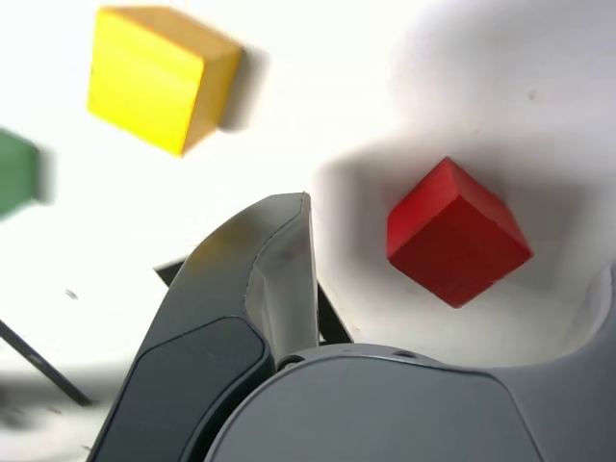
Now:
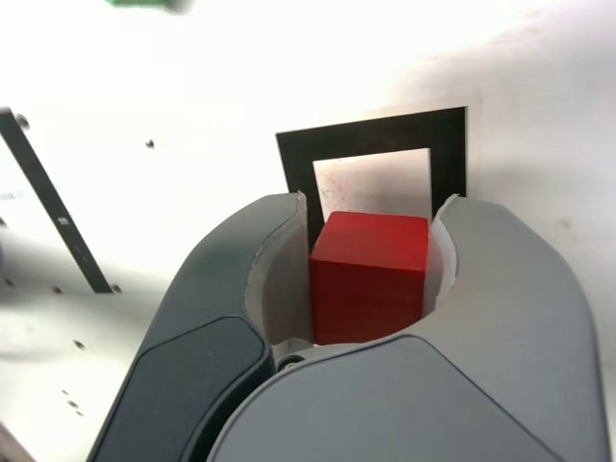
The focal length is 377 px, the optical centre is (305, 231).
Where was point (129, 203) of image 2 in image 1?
[75, 336]
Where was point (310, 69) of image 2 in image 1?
[154, 219]
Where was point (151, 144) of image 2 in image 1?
[73, 295]
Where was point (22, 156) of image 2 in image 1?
out of view
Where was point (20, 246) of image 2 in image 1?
[12, 382]
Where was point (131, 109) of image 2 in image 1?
[45, 270]
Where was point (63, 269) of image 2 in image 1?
[50, 393]
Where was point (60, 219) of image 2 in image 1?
[32, 357]
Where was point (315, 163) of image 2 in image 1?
hidden
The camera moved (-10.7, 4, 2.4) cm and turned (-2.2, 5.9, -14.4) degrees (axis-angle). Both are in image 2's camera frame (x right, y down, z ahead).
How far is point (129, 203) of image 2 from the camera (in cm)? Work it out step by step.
Match in image 1: (75, 336)
Lens distortion: small
Corrected for the turn = (75, 336) rotated by (2.2, -5.9, 14.4) degrees = (1, 259)
Shift in x = 1 - 129 = -128 px
Pixels from centre = 1 - 305 = -304 px
Depth = (focal length * move right - pixels from centre * move ahead) / shift = (377 * (-10.7) - (-304) * 2.4) / (-128) = (-4033.9 - (-729.6)) / (-128) = -3304.3 / (-128) = 25.8 cm
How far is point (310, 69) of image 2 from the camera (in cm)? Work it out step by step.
Match in image 1: (154, 219)
Lens distortion: small
Corrected for the turn = (154, 219) rotated by (2.2, -5.9, 14.4) degrees = (117, 160)
Shift in x = 117 - 310 = -193 px
Pixels from centre = 117 - 305 = -188 px
Depth = (focal length * move right - pixels from centre * move ahead) / shift = (377 * (-10.7) - (-188) * 2.4) / (-193) = (-4033.9 - (-451.2)) / (-193) = -3582.7 / (-193) = 18.6 cm
